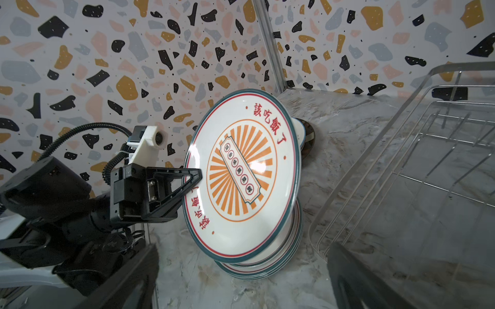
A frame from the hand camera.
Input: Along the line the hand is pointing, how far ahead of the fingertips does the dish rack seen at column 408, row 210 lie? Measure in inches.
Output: 5.9 in
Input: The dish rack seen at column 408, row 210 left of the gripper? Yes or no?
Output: no
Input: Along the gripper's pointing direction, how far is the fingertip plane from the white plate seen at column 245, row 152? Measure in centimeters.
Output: 12.6 cm
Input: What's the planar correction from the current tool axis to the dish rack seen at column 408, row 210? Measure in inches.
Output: 10.4 in right; 4.5 in down
